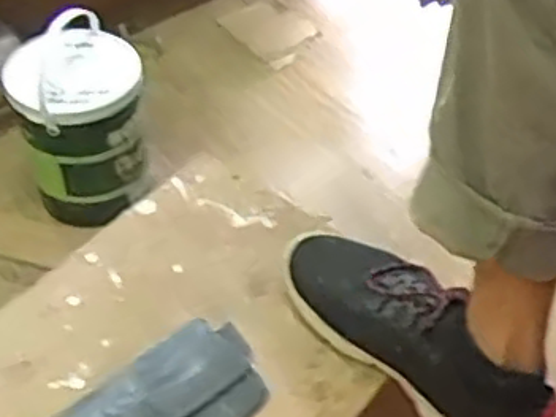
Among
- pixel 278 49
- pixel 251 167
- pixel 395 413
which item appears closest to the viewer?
pixel 395 413

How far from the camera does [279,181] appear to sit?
1413mm

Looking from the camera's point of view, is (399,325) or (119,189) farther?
(119,189)

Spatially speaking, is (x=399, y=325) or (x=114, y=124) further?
(x=114, y=124)

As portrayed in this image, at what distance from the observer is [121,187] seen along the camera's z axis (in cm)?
124.6

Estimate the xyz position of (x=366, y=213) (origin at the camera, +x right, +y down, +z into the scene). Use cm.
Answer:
(13.8, 0.7, 138.2)

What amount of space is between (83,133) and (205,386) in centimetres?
54.1

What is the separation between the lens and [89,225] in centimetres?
126.4

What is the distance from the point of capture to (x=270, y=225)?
866mm

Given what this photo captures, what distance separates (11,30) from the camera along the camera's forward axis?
4.493ft

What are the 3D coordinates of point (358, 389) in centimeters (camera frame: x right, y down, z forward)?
(6.7, 15.0, 73.3)

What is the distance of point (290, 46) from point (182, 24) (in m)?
0.193

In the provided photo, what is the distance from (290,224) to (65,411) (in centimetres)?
27.7

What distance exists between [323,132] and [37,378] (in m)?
0.832

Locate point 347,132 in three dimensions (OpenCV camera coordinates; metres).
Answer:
(0.115, -0.125, 1.476)

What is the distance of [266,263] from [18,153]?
26.70 inches

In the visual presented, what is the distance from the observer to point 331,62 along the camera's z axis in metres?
1.621

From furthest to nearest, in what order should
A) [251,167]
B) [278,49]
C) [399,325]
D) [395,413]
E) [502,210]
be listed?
[278,49] > [251,167] > [395,413] > [399,325] > [502,210]

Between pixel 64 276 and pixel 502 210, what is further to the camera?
pixel 64 276

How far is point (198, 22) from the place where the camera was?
1.614 meters

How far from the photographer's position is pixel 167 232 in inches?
33.88

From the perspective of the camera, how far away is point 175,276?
0.820m

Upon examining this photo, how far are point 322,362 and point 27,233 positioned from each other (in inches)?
24.75
